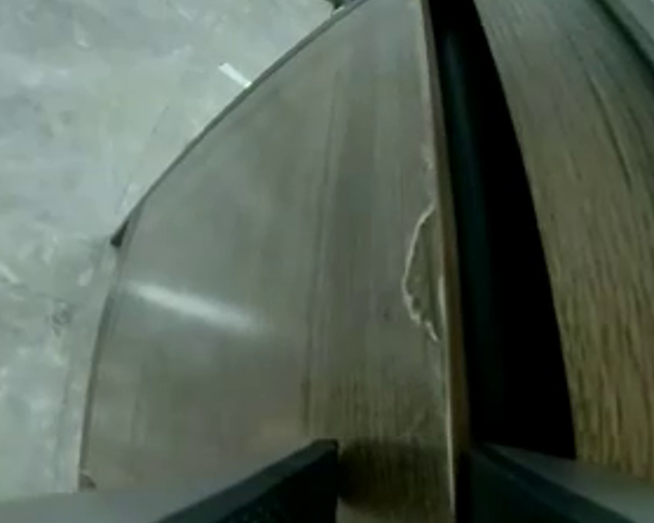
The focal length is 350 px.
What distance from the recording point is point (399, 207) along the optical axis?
0.462 feet

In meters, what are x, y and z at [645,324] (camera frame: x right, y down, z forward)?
(0.074, 0.015, 0.062)

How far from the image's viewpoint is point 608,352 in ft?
0.22

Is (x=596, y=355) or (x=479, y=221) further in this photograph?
(x=479, y=221)

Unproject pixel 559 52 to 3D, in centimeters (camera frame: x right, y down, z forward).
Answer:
(8.4, -8.2, 10.6)

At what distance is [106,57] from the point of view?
28.25 inches

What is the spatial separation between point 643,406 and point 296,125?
0.655ft

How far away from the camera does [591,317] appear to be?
0.244ft

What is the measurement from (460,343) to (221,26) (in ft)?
4.03

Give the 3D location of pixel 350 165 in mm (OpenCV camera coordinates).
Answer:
(10, -47, 169)

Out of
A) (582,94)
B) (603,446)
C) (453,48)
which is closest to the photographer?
(603,446)

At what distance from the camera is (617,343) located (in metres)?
0.07

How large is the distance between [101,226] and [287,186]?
0.63 metres

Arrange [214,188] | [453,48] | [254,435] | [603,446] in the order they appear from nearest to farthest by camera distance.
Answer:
[603,446], [254,435], [453,48], [214,188]

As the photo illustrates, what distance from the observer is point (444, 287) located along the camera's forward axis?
11.6 centimetres

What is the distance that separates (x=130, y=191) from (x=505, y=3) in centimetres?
75.4

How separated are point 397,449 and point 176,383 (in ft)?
0.45

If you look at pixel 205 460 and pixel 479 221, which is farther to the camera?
pixel 205 460

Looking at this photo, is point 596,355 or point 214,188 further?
point 214,188

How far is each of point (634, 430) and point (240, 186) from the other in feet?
0.73

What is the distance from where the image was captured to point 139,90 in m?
0.77

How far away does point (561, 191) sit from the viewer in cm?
9.0

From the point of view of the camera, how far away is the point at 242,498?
0.07 meters
